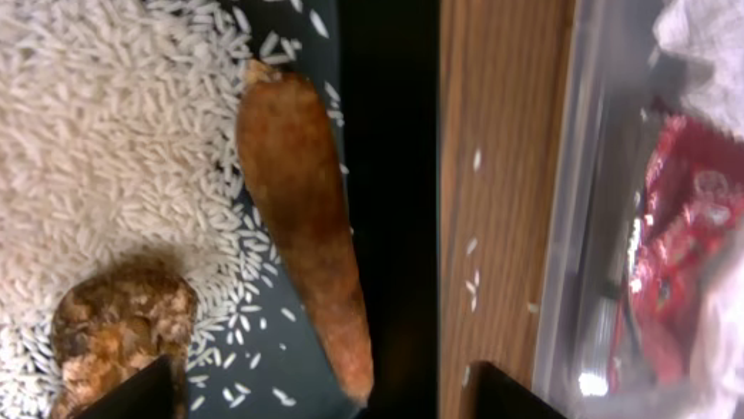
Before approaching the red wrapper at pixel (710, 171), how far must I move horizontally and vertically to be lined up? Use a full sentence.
You point straight at the red wrapper after moving 12.2 cm to the right and 2.1 cm up.
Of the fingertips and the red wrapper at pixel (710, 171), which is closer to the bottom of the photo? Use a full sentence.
The fingertips are closer to the bottom edge than the red wrapper at pixel (710, 171).
